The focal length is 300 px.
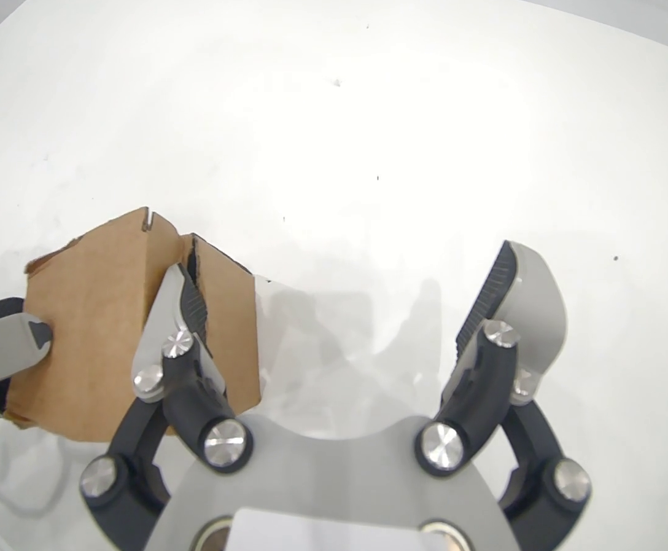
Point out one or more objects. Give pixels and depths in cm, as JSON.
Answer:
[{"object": "carton", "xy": [88, 317], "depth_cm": 11.1}]

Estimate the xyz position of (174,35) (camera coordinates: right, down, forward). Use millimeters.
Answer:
(-173, -261, 283)

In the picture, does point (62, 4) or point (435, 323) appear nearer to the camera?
point (435, 323)

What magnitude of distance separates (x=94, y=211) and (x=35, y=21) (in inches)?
14.29

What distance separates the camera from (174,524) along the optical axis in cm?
5.3

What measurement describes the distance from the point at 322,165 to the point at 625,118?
256 mm

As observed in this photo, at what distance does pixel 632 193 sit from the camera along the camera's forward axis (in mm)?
206

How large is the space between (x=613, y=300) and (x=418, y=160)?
0.160 meters

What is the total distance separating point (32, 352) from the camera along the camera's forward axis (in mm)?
104

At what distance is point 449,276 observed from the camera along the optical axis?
199mm

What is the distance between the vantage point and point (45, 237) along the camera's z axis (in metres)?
0.226

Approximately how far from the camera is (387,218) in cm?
21.2

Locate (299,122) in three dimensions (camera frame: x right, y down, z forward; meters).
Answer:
(-0.026, -0.131, 0.240)

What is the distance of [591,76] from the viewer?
0.774 feet

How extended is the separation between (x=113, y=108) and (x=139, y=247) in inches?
10.14

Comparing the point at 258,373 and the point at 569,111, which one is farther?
the point at 569,111

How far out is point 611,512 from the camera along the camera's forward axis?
16.0 centimetres

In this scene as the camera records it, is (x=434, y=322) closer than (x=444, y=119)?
Yes
